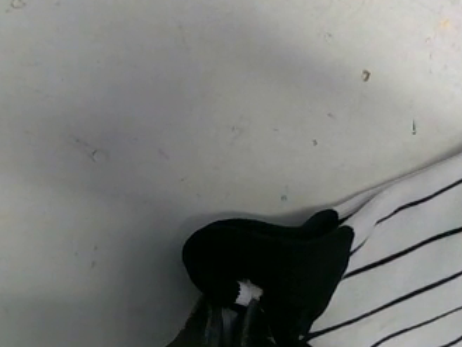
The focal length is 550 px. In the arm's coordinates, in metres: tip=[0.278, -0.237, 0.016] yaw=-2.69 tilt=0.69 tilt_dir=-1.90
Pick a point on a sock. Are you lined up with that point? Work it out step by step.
Sock: pixel (391, 281)
Where the gripper would land if lowered straight down: (220, 295)
Offset right in the picture ≈ 0.061 m
Offset up in the picture ≈ -0.009 m, ignoring height (the point only appears above the landing spot because of the viewpoint)
Picture right, in the arm's axes = (cos(yaw), sin(yaw)) = (cos(-2.69), sin(-2.69)) = (-0.900, -0.436)
Picture up, in the arm's axes = (-sin(yaw), cos(yaw)) = (0.436, -0.900)
Move = offset right × picture right + offset up × picture up = 0.061 × (-0.900, -0.436) + (-0.009) × (0.436, -0.900) = (-0.059, -0.018) m
Target = tip + move = (0.278, -0.237) + (-0.059, -0.018) = (0.219, -0.255) m
Distance to move = √((-0.059)² + (-0.018)²) = 0.062 m
Lined up (within 0.02 m)? 0.062 ≥ 0.02, so no
